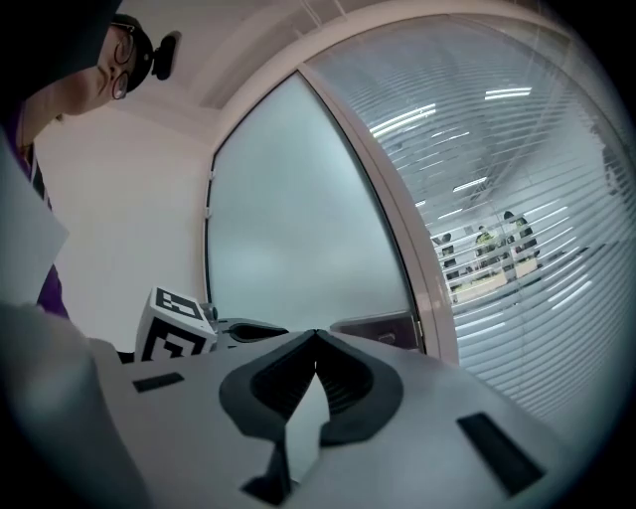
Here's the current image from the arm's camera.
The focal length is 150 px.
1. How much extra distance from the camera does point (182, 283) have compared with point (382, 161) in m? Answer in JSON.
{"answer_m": 0.341}
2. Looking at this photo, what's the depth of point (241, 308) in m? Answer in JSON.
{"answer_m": 0.513}
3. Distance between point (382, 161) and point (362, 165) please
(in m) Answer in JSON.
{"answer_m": 0.053}
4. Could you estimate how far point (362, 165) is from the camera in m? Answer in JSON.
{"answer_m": 0.300}
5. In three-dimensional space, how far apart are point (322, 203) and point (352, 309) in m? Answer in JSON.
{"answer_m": 0.258}
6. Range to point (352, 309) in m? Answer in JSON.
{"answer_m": 0.296}
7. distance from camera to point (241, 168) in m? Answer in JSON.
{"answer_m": 0.627}
